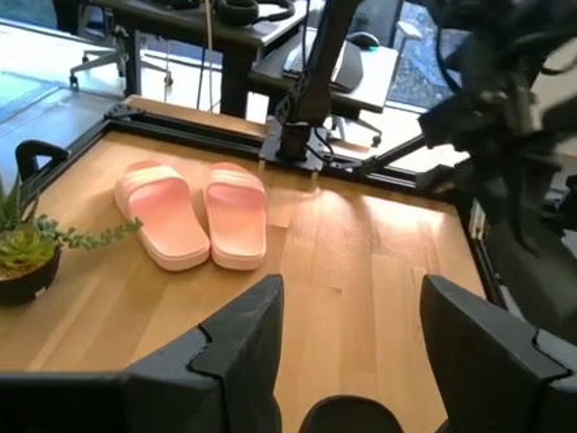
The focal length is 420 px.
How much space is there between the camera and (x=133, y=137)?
2.778 ft

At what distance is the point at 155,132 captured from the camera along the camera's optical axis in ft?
2.806

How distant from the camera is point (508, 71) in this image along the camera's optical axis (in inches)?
14.86

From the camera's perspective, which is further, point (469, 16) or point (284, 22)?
point (284, 22)

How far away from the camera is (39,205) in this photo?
25.15 inches

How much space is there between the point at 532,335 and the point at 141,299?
52.2cm

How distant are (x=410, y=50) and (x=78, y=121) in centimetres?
236.9

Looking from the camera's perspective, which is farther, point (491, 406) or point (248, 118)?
point (248, 118)

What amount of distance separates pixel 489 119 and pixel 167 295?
42.2cm

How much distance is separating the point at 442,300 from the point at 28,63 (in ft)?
11.669

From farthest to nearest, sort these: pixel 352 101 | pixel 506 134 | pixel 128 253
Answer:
pixel 352 101 → pixel 128 253 → pixel 506 134

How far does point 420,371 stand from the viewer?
51.8 centimetres

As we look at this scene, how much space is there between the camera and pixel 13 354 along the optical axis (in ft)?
1.477

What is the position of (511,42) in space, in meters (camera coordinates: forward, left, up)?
(0.373, -0.204, 0.159)

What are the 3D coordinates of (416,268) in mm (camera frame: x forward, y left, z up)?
(677, -209, -84)

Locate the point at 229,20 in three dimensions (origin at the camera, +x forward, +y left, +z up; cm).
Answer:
(105.7, 14.3, 48.5)

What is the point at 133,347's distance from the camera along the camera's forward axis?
479 millimetres

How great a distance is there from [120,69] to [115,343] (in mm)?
2893

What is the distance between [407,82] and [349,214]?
2.899 metres

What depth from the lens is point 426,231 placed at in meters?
0.764

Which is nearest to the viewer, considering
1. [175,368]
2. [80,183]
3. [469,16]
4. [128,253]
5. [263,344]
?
[175,368]

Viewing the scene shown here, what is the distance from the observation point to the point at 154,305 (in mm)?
530

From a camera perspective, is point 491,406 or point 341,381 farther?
point 341,381
